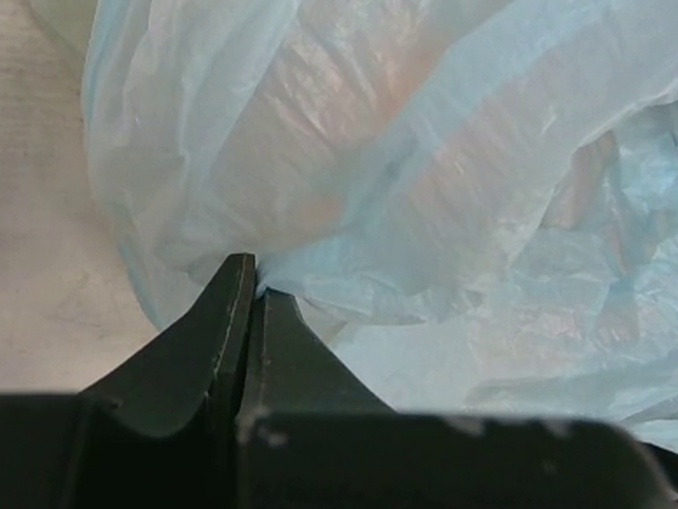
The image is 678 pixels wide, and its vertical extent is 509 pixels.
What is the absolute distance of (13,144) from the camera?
0.188 meters

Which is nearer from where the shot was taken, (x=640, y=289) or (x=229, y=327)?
(x=229, y=327)

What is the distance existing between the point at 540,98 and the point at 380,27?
0.150 feet

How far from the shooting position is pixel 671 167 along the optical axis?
275 mm

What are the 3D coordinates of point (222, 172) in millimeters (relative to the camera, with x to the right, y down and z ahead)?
(-26, -18, 152)

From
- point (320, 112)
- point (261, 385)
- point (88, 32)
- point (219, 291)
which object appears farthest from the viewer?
point (88, 32)

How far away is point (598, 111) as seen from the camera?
7.39 inches

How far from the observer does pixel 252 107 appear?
0.154 meters

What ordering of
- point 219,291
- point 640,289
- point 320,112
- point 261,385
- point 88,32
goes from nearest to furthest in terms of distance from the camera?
point 261,385
point 219,291
point 320,112
point 88,32
point 640,289

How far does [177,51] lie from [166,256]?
0.047 metres

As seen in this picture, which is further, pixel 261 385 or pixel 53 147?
pixel 53 147

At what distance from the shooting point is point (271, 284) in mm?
128

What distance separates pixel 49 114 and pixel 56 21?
27mm

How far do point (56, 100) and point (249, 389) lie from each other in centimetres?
14.5

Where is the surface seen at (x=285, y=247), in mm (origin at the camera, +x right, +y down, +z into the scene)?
(-12, -2, 154)

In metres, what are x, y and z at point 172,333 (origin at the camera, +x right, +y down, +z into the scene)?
(-0.024, 0.011, 0.099)

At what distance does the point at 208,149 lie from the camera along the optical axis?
5.94 inches

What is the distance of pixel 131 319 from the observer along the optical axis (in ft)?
0.766

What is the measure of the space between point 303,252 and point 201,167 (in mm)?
30

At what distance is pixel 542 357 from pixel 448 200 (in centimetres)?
10.7

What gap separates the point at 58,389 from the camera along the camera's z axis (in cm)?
22.2

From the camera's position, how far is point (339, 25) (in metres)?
0.167

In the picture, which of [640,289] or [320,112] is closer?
[320,112]
